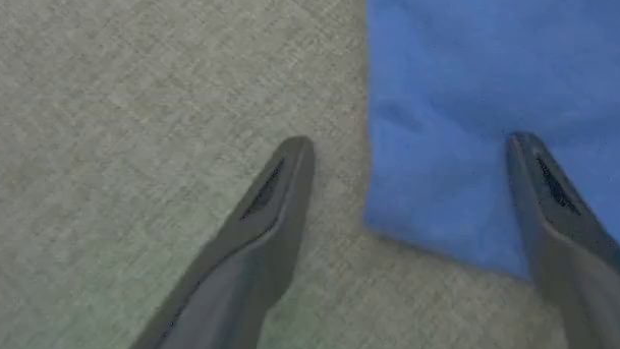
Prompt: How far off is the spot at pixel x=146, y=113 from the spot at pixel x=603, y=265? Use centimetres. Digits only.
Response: 8.5

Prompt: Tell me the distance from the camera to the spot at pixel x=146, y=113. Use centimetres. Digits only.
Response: 10.1

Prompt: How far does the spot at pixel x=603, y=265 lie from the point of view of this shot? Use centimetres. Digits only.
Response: 6.8

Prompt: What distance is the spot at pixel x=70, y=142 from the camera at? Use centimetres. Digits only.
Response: 10.3

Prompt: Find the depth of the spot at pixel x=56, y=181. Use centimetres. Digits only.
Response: 10.3

